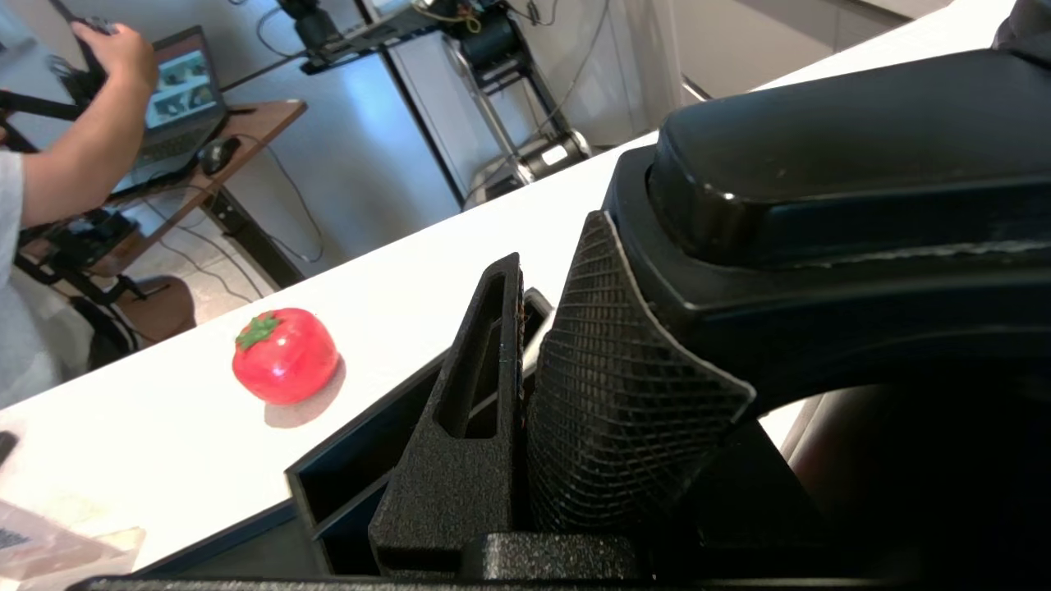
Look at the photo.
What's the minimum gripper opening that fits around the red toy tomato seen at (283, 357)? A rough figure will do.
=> 7 centimeters
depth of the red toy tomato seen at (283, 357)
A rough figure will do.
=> 40 centimeters
